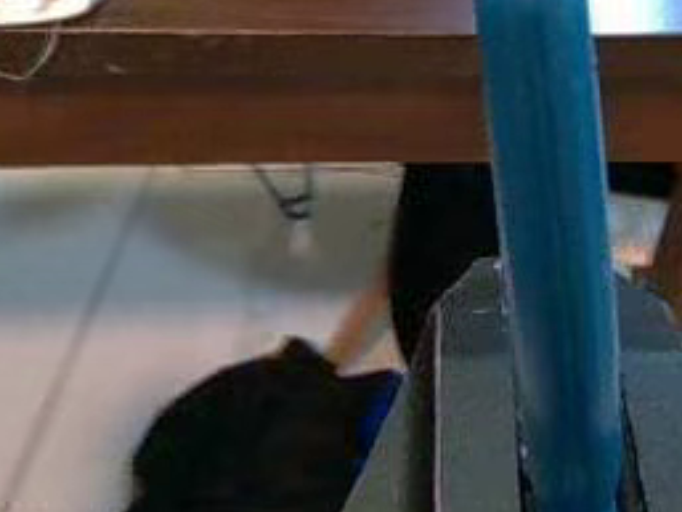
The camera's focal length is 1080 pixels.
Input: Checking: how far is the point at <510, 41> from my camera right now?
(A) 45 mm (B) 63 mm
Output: (B) 63 mm
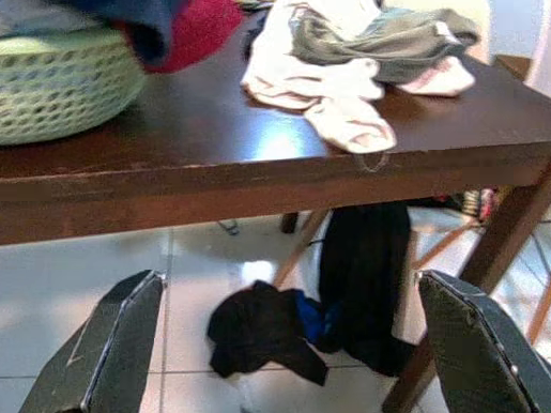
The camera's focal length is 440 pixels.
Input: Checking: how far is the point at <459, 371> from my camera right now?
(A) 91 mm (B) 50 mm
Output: (A) 91 mm
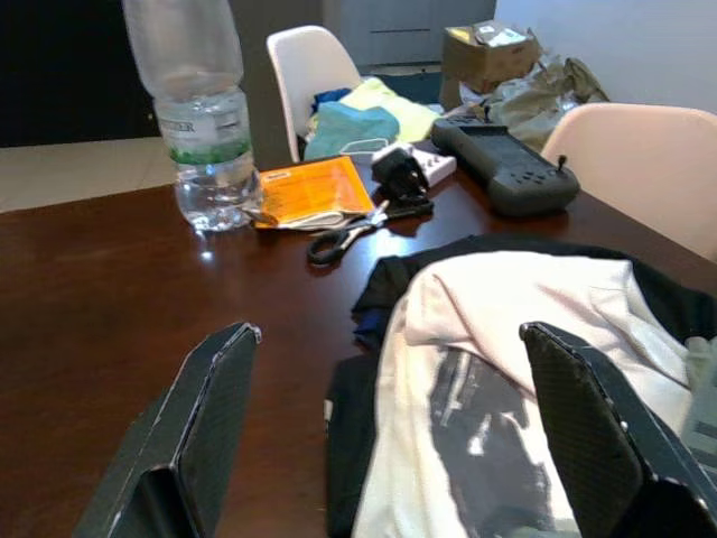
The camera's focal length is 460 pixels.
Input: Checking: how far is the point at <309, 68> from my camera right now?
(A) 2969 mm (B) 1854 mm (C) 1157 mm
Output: (C) 1157 mm
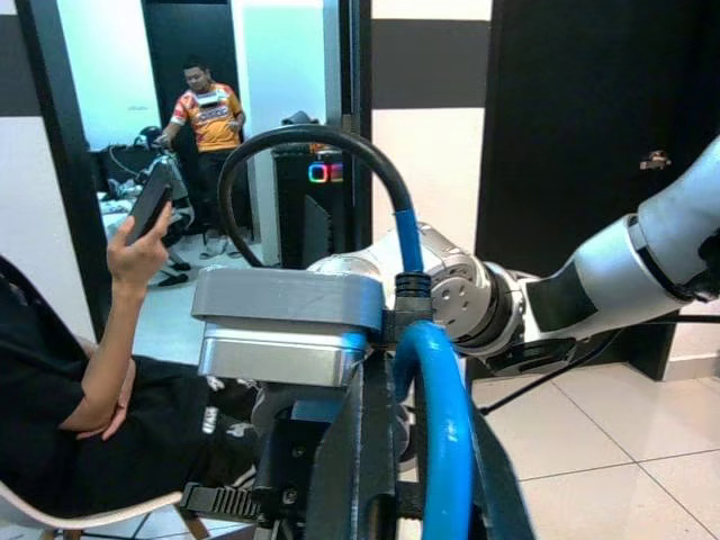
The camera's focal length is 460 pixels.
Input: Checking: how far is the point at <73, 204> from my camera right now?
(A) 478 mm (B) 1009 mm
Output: (B) 1009 mm
